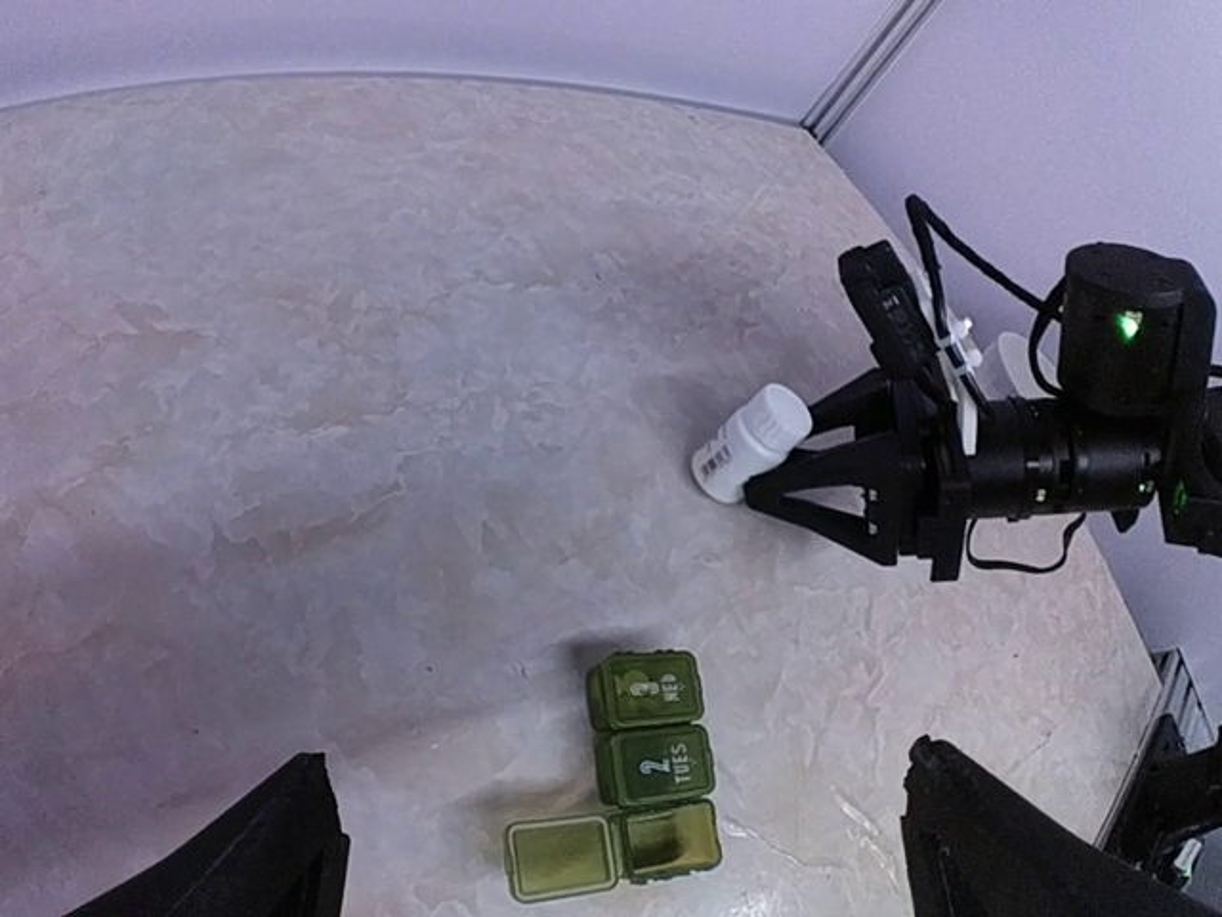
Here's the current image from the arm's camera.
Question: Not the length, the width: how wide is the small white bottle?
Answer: 3.1 cm

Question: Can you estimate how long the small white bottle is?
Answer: 6.6 cm

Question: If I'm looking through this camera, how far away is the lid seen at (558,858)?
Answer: 20.0 cm

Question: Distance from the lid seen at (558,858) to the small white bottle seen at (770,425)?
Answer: 20.2 cm

